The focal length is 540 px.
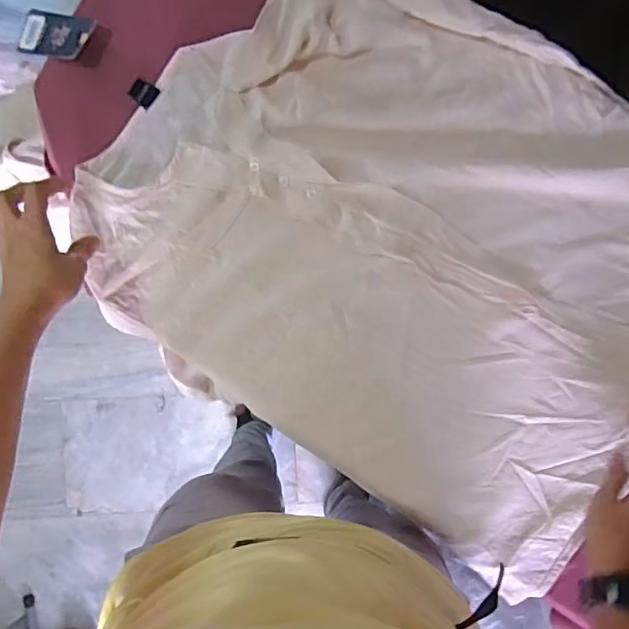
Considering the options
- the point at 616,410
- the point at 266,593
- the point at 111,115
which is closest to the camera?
the point at 266,593

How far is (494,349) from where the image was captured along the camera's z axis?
0.551 meters

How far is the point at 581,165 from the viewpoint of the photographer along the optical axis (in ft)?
1.794

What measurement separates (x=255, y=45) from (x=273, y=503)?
59.2 cm

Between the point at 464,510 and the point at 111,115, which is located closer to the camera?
the point at 464,510

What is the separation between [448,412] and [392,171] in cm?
25.7

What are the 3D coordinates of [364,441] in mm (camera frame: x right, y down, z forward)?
(56, 140, 563)

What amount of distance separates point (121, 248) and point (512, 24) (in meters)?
0.454

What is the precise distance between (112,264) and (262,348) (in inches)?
7.10

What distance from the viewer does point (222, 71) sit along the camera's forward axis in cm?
58.7

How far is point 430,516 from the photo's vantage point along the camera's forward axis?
0.555m

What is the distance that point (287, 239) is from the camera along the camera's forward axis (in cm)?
57.5

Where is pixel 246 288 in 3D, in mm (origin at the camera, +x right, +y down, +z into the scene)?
(-70, -22, 580)

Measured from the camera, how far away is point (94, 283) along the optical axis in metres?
0.594

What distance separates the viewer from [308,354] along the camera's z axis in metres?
0.573

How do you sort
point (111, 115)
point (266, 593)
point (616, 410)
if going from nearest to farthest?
point (266, 593), point (616, 410), point (111, 115)

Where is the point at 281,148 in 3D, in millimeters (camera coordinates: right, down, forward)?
(-31, -163, 574)

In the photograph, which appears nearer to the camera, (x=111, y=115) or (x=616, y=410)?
(x=616, y=410)

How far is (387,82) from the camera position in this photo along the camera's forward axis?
1.881 ft

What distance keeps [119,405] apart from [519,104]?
3.806ft

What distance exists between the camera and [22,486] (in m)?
1.321

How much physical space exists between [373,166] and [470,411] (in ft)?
0.898
